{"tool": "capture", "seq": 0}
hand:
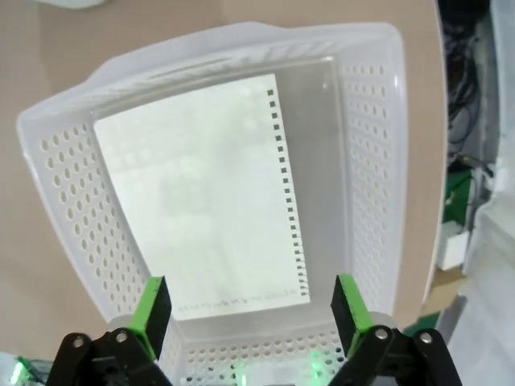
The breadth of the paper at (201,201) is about 14.0 cm.
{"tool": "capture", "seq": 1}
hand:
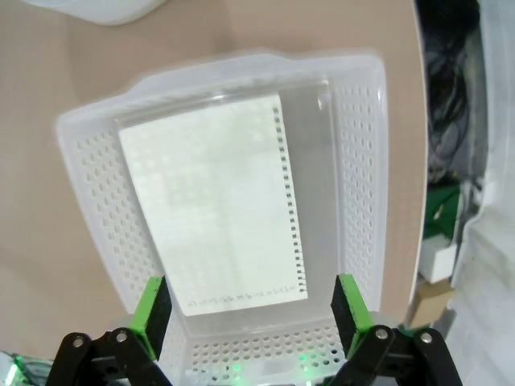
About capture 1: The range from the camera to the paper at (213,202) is 26.0 cm.
